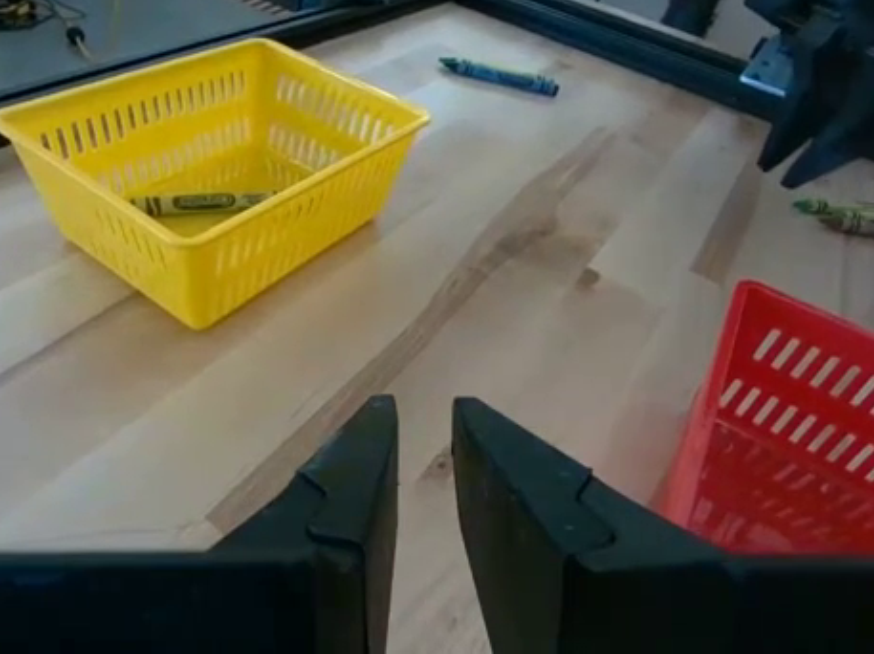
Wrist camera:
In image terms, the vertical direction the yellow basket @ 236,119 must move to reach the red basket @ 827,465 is down.
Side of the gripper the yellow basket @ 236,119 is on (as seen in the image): left
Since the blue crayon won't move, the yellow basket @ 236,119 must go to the right in the image to meet it.
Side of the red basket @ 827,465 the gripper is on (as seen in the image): left
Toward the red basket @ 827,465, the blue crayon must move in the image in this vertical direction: down.
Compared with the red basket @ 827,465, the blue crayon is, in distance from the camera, farther.
